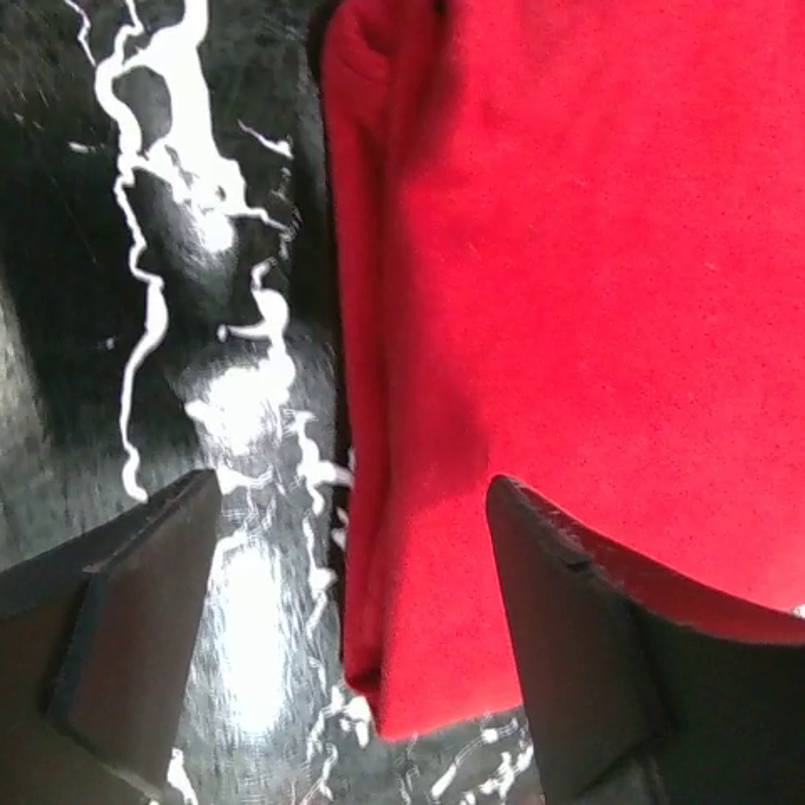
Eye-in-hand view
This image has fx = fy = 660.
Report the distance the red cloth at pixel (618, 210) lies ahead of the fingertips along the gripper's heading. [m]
The red cloth at pixel (618, 210) lies ahead of the gripper tips, along the gripper axis, by 0.044 m.
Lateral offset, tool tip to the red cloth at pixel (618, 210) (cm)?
The left/right displacement of the red cloth at pixel (618, 210) relative to the tool tip is 5.8 cm to the right.
